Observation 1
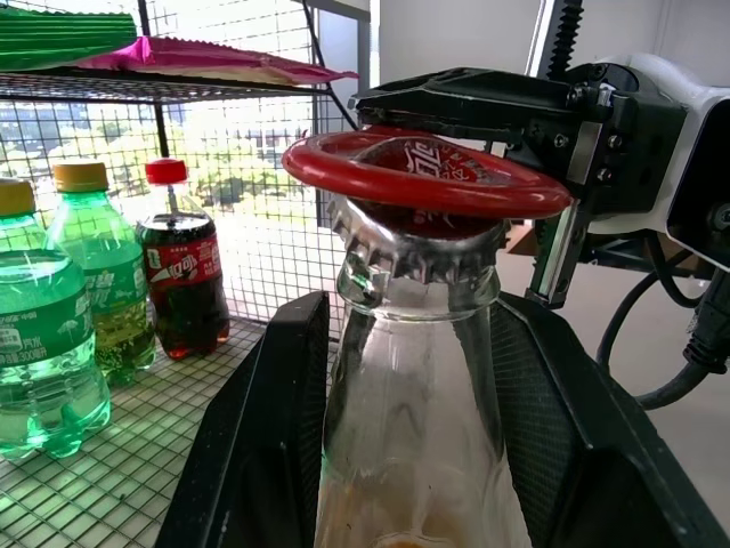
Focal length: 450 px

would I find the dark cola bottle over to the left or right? left
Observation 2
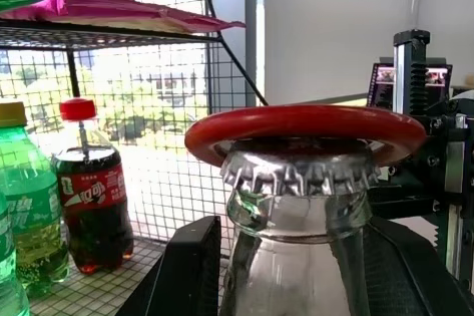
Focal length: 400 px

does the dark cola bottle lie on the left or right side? left
